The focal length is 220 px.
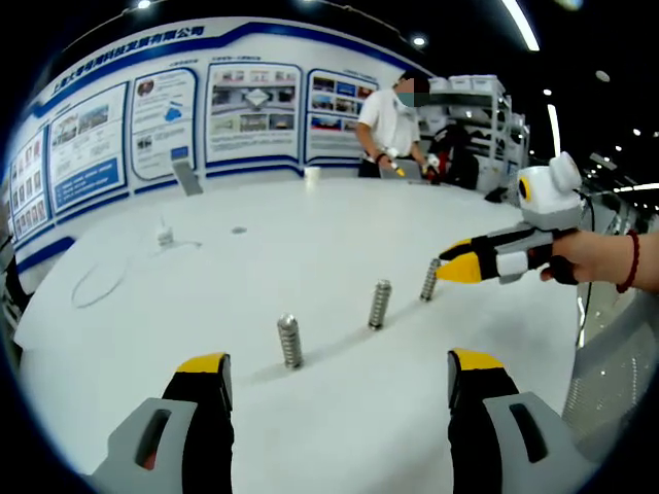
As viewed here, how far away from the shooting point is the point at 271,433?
0.371 ft

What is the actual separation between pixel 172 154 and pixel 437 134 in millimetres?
2650

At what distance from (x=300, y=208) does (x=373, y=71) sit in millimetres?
2637

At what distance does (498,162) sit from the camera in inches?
83.90

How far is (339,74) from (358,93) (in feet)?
1.134

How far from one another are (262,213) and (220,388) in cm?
53.6

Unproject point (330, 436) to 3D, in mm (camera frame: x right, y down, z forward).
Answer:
(-4, 133, 116)

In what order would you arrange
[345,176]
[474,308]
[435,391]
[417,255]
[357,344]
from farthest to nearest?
1. [345,176]
2. [417,255]
3. [474,308]
4. [357,344]
5. [435,391]

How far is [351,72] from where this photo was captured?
75.21 inches

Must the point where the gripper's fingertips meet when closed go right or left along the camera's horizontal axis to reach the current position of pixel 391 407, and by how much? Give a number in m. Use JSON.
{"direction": "right", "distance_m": 0.042}

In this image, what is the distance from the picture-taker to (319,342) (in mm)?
202

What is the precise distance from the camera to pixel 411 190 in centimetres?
102.0

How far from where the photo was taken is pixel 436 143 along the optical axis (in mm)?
1924

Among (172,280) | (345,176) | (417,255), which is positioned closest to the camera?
(172,280)

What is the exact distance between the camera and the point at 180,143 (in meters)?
1.425

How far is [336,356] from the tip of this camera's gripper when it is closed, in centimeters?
8.2

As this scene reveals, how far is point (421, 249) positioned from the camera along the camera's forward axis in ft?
1.325

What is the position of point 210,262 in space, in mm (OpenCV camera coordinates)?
(-208, 18, 323)

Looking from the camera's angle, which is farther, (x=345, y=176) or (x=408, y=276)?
(x=345, y=176)

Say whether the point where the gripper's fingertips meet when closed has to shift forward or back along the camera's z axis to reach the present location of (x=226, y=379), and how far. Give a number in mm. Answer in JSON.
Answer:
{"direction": "back", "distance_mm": 34}

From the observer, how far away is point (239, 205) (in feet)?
2.107

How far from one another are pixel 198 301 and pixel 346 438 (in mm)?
233

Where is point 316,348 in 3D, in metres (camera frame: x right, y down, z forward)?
(-0.018, 0.092, 0.194)

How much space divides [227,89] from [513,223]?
2341mm

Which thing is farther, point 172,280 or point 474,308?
point 172,280

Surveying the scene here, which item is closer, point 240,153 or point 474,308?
point 474,308

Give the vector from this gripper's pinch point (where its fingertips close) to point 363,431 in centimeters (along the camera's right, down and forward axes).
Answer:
(1.8, 7.4, 0.4)
